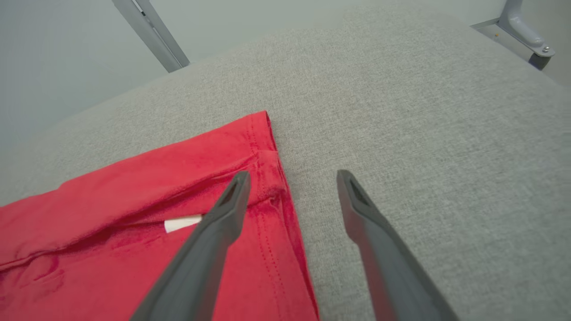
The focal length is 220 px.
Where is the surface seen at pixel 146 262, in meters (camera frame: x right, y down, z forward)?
(-0.095, 0.071, 0.148)

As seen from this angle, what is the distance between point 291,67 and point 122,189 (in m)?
0.200

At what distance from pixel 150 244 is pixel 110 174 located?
81 millimetres

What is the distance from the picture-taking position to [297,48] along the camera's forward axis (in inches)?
10.63

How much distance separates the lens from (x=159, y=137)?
0.231 m

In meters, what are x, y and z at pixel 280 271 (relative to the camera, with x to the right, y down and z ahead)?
(-0.002, 0.062, 0.121)

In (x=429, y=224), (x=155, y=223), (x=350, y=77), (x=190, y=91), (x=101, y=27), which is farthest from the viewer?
(x=101, y=27)

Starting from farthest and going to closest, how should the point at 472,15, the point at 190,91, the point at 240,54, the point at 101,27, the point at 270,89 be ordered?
the point at 472,15, the point at 101,27, the point at 240,54, the point at 190,91, the point at 270,89

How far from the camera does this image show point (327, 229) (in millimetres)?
135

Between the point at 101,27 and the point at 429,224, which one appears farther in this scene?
the point at 101,27

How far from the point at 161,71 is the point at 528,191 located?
2.509 ft

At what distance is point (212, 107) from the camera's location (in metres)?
0.238

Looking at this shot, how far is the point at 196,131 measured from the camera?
21.9 centimetres

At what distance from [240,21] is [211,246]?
0.643m

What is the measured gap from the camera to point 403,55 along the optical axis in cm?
21.3

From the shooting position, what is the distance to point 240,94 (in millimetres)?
238

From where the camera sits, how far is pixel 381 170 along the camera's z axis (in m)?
0.148

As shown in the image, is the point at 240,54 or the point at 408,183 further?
the point at 240,54

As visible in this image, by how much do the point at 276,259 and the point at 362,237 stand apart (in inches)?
2.58

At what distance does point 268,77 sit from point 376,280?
225 millimetres

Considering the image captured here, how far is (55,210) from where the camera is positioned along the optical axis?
0.182m

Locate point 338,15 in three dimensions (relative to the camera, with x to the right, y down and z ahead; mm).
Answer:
(73, -196, 299)

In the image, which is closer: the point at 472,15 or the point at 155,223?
the point at 155,223
